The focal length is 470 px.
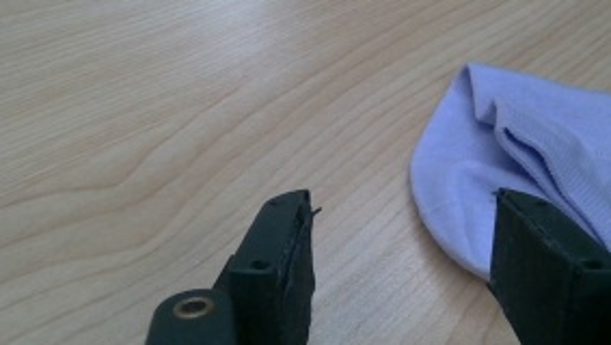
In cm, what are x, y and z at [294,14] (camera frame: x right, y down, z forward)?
(-0.4, -7.1, 21.6)

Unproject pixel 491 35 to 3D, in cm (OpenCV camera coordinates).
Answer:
(8.6, -6.4, 21.3)

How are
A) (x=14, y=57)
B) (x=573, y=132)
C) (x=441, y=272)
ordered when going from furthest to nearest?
1. (x=14, y=57)
2. (x=573, y=132)
3. (x=441, y=272)

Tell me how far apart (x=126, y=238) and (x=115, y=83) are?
0.224 ft

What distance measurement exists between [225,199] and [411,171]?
64 millimetres

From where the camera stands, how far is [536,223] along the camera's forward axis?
80 mm

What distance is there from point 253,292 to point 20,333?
0.092 metres

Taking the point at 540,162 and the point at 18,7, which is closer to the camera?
the point at 540,162

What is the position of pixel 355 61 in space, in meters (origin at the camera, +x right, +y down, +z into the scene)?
(0.021, -0.047, 0.199)

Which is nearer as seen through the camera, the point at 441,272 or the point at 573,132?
the point at 441,272

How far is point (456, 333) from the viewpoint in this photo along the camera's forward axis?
0.131 m

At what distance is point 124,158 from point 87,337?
0.199ft

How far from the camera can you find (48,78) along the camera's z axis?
0.613 ft

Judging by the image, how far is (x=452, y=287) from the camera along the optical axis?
139 mm

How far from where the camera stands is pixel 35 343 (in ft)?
0.422

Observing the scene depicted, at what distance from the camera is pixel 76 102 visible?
18.0 centimetres

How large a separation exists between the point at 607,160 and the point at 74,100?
19.6cm

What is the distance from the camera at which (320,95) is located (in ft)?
0.610

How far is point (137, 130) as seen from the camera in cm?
17.3

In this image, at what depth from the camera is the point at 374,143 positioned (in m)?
0.173

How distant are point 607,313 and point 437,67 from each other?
15.0 centimetres

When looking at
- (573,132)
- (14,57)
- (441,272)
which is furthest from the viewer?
(14,57)

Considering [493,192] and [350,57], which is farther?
[350,57]
